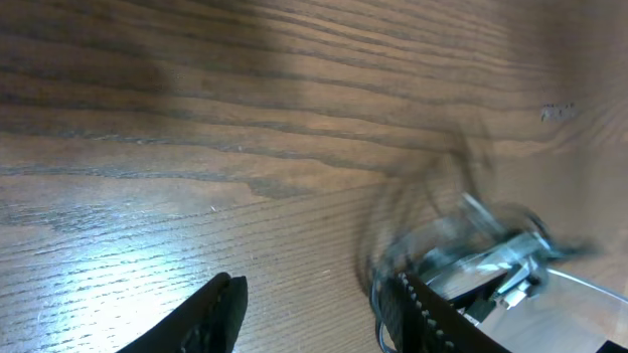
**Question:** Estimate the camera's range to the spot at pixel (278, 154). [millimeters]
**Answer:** about 170 millimeters

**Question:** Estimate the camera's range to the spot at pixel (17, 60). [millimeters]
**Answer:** about 109 millimeters

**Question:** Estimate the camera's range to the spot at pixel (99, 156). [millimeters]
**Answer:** about 127 millimeters

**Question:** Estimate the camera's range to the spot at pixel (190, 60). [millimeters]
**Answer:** about 138 millimeters

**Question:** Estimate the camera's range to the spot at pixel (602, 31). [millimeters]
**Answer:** about 363 millimeters

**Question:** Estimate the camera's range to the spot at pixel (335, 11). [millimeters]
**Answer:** about 171 millimeters

